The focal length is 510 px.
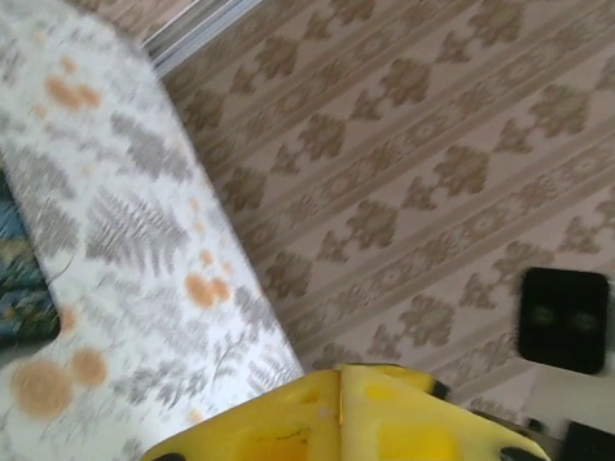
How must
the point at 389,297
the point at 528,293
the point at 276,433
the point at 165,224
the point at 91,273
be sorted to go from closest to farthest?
the point at 276,433 → the point at 528,293 → the point at 91,273 → the point at 165,224 → the point at 389,297

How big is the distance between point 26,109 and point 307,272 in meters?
0.383

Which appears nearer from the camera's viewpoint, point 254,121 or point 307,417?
point 307,417

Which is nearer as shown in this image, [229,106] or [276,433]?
[276,433]

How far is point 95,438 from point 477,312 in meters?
0.442

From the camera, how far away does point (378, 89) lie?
66.7 centimetres

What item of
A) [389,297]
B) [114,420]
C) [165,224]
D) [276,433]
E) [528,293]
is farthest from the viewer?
[389,297]

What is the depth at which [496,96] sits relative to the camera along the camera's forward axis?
61.3cm

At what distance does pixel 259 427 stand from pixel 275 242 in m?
0.638

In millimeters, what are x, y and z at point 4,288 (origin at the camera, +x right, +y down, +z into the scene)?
(-134, 25, 230)

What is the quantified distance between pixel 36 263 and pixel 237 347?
1.006 feet

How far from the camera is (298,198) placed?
2.297 feet

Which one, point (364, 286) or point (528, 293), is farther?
point (364, 286)

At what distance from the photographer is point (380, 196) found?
660 millimetres

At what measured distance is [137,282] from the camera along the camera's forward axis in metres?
0.451

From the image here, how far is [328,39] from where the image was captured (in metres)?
0.695

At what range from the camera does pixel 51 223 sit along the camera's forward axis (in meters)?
0.400

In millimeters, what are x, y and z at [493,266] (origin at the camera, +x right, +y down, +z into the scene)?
(228, 43, 606)

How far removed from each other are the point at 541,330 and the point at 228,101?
2.051 ft

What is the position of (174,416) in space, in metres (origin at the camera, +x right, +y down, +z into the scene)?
(-0.104, 0.145, 0.404)

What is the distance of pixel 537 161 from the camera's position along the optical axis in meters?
0.593

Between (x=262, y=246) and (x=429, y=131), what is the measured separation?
0.910 feet

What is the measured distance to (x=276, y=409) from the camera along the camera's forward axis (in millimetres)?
76
